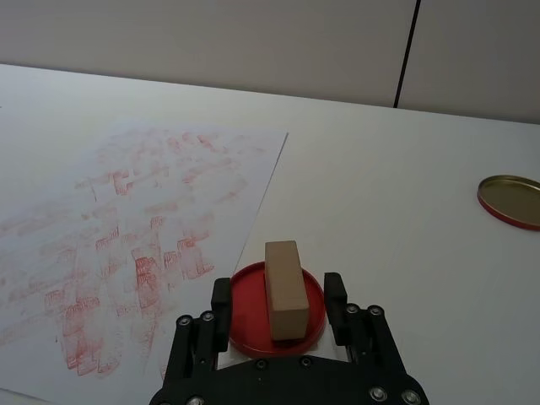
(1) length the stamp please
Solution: 52 millimetres
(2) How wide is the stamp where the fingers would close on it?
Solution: 20 millimetres
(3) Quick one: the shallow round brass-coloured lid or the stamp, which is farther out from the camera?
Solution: the shallow round brass-coloured lid
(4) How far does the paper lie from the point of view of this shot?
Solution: 274 millimetres
